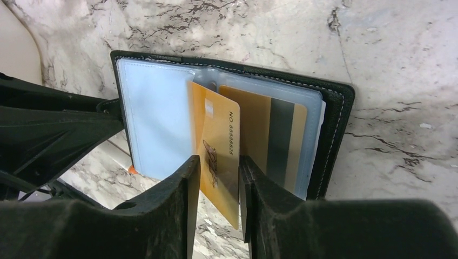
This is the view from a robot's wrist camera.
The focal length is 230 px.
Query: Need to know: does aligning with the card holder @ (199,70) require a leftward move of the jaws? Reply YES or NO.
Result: YES.
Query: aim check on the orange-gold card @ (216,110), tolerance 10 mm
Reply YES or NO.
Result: NO.
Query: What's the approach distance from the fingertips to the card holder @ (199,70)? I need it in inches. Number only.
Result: 1.5
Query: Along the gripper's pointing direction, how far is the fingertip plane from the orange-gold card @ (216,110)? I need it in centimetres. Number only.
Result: 0.9
